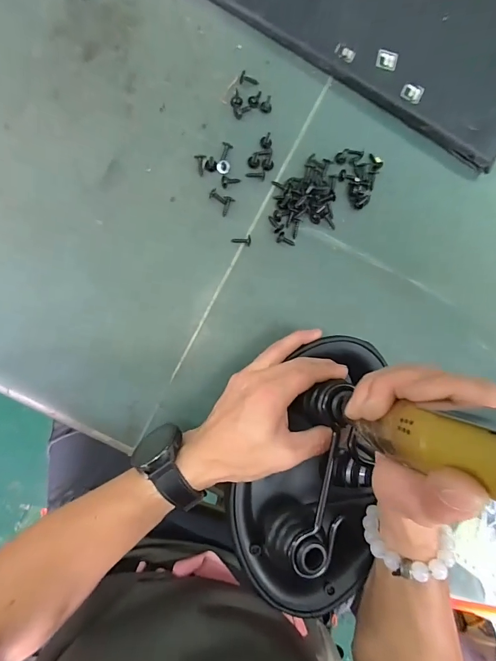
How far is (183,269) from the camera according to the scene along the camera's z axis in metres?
0.399

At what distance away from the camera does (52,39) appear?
1.254 ft

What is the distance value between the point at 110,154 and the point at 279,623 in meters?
0.521

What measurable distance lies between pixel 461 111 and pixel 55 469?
684 millimetres

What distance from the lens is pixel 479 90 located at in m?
0.413

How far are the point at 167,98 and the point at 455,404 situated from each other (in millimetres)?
403

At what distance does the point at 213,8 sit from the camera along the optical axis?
406mm

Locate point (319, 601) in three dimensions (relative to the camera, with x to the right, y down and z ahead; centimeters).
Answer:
(6.2, 23.4, 32.0)

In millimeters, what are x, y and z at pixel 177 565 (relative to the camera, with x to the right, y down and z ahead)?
(-78, 260, 411)

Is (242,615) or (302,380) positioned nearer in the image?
(302,380)

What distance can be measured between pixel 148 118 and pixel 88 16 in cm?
11.9

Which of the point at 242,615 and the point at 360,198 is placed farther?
the point at 360,198

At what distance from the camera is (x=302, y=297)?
423mm

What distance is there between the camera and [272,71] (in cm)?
41.4

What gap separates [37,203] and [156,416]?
0.251 meters

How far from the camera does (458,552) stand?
1.440ft

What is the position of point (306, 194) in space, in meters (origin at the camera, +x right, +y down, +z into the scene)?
(0.065, -0.150, 0.411)

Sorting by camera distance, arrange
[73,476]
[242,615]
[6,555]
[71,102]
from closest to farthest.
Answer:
[6,555] → [242,615] → [71,102] → [73,476]

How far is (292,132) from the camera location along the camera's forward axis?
419 mm

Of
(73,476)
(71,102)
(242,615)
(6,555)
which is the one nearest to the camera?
(6,555)

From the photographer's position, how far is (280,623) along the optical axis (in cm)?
38.6

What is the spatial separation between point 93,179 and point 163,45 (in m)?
0.167

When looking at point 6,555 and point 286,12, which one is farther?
point 286,12
